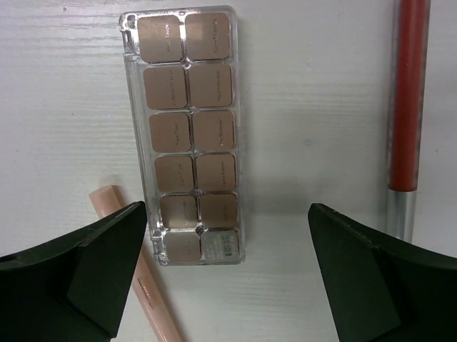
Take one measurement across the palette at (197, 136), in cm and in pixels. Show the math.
Actual size ≈ 5.3 cm
Opposite edges: (136, 139), (240, 134)
Apparent size = sqrt((240 - 136)^2 + (139 - 134)^2) = 104 px
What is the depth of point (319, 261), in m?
0.132
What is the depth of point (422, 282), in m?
0.062
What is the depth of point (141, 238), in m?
0.141
